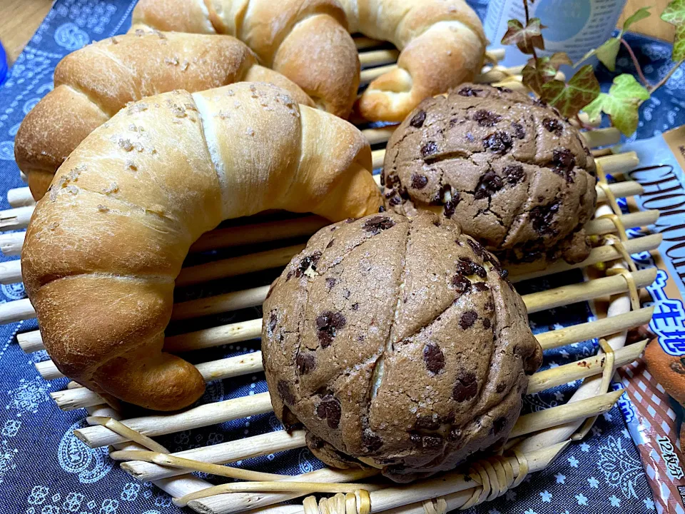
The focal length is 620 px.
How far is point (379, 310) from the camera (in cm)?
22.0
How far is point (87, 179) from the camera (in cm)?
23.7
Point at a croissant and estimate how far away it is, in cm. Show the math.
Pixel: (161, 217)
Edge pixels: (44, 337), (301, 106)
Size in the image = √((301 - 44)² + (337 - 106)²) = 346 px
True size ≈ 13.6 cm
Distance from the camera = focal length · true size / size in the image = 620 · 13.6 / 346 = 24.4 cm
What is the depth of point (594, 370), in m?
0.272
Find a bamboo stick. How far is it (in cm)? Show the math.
Pixel: (254, 358)
Edge pixels: (48, 380), (648, 320)
Size in the image = √((648 - 48)² + (380 - 320)²) = 603 px
True size ≈ 26.8 cm
Distance from the camera = focal length · true size / size in the image = 620 · 26.8 / 603 = 27.6 cm
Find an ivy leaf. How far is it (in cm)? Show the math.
Pixel: (620, 103)
Edge pixels: (591, 119), (640, 84)
Size in the image = √((640 - 591)² + (119 - 84)²) = 60 px
True size ≈ 3.1 cm
Distance from the camera = focal length · true size / size in the image = 620 · 3.1 / 60 = 32.0 cm
